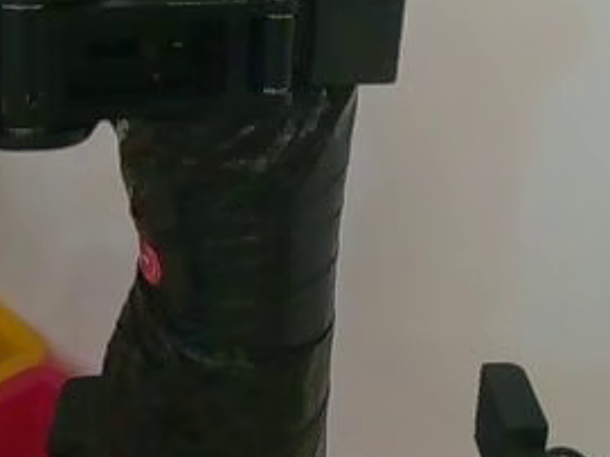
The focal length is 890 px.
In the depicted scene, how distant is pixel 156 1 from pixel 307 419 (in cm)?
10.7

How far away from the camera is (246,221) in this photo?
17.0 cm

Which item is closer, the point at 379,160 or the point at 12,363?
the point at 379,160

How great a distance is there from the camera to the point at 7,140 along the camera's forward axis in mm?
130

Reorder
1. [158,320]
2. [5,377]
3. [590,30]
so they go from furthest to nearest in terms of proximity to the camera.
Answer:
[5,377], [590,30], [158,320]

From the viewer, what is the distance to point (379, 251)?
32.4cm

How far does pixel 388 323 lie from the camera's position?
33.1cm

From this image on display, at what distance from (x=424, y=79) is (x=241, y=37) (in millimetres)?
163

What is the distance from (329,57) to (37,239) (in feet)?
1.00

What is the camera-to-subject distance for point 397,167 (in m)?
0.31

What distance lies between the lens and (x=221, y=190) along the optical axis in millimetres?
165

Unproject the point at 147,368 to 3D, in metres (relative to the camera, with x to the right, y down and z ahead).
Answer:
(-0.035, 0.031, 0.194)

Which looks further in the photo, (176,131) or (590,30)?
(590,30)

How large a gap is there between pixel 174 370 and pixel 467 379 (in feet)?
0.52

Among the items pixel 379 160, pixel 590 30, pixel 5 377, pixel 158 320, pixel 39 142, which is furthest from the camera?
pixel 5 377

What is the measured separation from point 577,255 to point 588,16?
7.4 centimetres

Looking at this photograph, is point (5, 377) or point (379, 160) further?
point (5, 377)

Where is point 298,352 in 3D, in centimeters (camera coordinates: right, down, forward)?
(-0.2, 2.6, 19.1)

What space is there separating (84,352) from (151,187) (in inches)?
11.16

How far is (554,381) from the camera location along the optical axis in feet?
0.99

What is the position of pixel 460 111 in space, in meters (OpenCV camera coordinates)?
(0.050, -0.038, 0.291)

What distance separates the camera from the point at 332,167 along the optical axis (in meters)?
0.17

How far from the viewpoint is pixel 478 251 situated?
303mm
